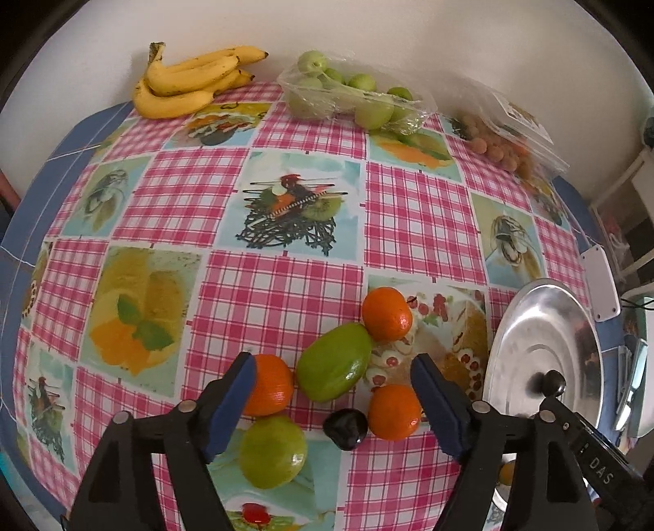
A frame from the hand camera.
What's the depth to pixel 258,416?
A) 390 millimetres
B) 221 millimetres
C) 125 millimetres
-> C
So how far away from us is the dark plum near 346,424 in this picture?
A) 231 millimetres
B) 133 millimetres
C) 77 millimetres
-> B
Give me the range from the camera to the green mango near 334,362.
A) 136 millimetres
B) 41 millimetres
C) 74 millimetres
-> A
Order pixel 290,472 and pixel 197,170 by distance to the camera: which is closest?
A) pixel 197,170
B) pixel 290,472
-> B
